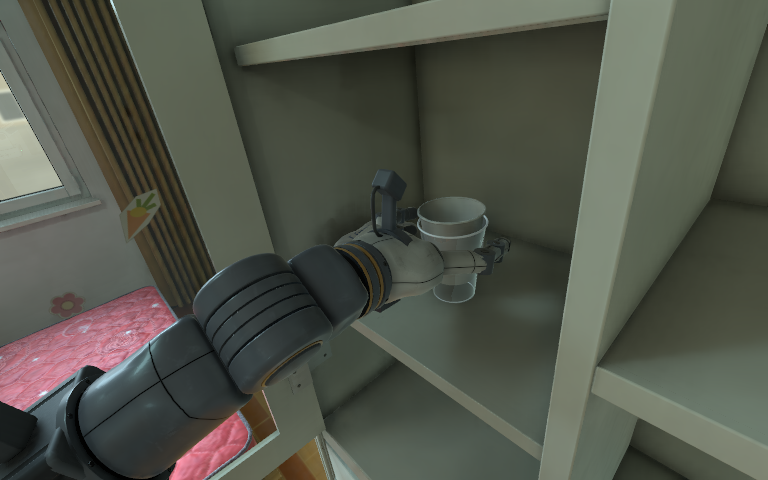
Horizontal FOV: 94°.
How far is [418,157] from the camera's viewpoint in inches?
24.99

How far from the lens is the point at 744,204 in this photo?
346 mm

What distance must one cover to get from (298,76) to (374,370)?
0.544 m

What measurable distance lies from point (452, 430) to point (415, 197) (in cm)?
40.7

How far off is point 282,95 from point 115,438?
37.8 centimetres

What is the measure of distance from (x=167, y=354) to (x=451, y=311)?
301mm

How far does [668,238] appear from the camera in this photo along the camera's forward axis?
253 mm

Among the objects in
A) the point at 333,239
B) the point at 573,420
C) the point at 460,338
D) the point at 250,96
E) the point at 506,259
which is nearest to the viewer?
the point at 573,420

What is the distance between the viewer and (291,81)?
1.453 feet

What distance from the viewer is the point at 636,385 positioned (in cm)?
18.9

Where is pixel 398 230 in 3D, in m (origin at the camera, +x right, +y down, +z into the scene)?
(0.013, -0.008, 0.311)

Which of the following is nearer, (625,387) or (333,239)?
(625,387)

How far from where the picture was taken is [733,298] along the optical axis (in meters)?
0.236

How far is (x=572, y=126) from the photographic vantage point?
43.6 cm

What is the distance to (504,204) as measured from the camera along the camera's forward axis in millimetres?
551

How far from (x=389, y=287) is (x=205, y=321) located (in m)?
0.129

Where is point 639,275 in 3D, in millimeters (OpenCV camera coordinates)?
(153, 21, 216)

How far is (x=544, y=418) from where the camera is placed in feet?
0.963

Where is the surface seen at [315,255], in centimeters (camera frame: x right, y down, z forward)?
(-4.8, 1.1, 25.0)

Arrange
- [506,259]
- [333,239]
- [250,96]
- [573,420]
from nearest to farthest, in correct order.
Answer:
[573,420] → [250,96] → [506,259] → [333,239]

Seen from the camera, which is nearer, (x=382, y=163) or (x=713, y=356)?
(x=713, y=356)

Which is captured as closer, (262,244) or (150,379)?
(150,379)

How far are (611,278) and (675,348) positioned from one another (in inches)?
3.06
